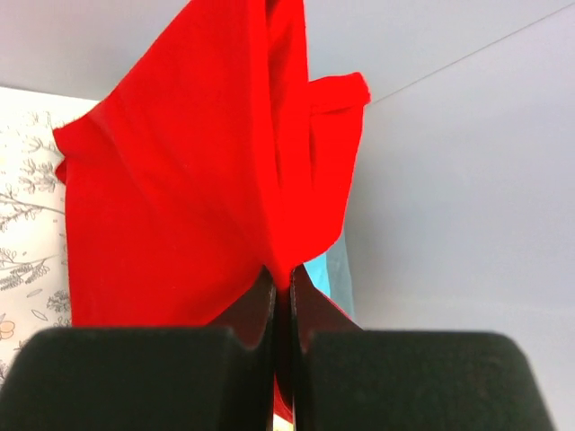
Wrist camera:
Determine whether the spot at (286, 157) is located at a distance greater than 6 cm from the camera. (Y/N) Y
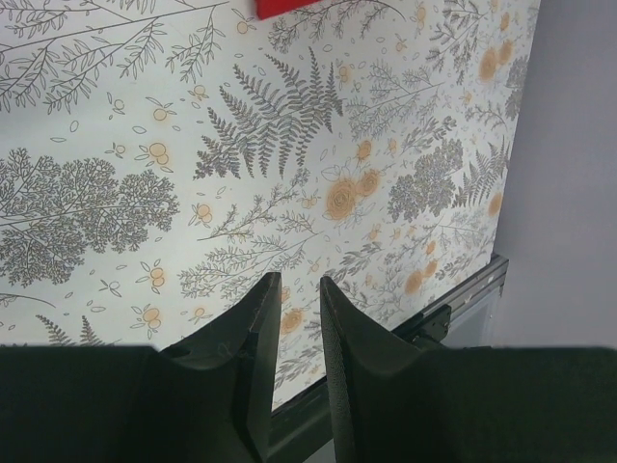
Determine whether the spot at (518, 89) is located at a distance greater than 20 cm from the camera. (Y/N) Y
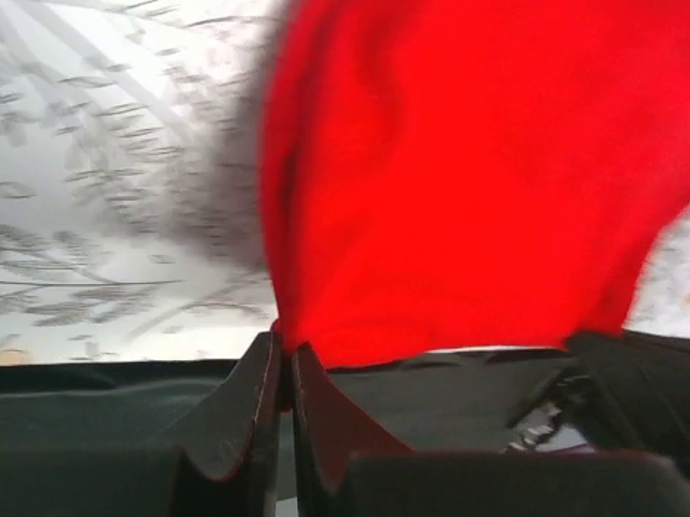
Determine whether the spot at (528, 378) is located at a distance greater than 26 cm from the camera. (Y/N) Y
